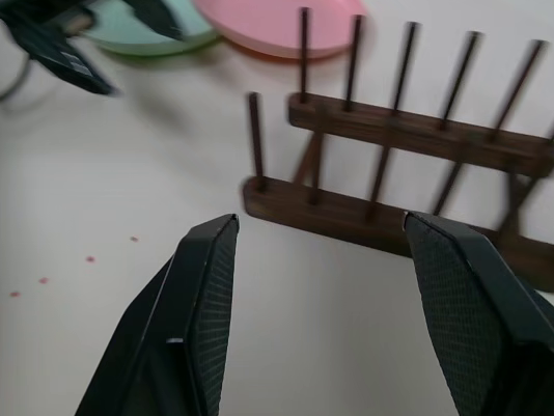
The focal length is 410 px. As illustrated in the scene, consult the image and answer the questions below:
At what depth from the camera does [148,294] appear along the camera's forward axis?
0.07m

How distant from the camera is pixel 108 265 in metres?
0.26

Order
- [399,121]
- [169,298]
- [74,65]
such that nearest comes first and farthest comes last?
[169,298], [74,65], [399,121]

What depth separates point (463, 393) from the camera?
7.5 centimetres

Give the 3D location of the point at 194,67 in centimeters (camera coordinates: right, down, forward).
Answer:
(-7.7, -13.1, 37.9)

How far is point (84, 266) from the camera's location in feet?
0.85

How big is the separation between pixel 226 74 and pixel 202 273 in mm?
332

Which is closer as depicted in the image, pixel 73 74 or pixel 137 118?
pixel 73 74

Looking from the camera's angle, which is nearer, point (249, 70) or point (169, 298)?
point (169, 298)

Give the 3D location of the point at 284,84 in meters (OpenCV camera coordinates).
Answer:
(0.007, -0.111, 0.365)

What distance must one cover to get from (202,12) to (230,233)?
0.34 meters

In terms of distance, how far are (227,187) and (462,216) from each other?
0.17 meters

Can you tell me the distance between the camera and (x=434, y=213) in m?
0.26

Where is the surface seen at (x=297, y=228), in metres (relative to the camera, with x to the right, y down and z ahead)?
(0.014, 0.014, 0.277)

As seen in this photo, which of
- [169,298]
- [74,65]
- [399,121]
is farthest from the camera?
[399,121]

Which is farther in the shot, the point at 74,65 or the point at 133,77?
the point at 133,77

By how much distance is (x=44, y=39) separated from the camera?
23.4 cm

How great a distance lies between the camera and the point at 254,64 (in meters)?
0.38

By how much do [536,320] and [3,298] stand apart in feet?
0.91

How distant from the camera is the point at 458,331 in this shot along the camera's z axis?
76mm

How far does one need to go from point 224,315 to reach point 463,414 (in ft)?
0.15

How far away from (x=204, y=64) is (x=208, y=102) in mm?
56

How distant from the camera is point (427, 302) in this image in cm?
9.1
